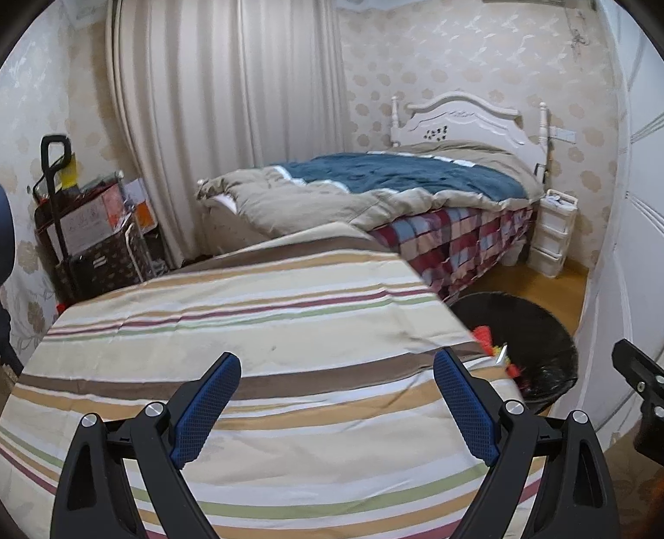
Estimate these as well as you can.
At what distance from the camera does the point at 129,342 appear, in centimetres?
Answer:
around 30.0 cm
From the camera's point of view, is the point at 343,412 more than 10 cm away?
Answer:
yes
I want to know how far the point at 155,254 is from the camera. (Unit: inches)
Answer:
around 64.0 in
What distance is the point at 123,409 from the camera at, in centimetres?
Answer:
around 20.0 cm
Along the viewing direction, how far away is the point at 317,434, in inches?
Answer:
around 7.7 in
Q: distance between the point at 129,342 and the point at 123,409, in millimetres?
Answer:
around 129 mm
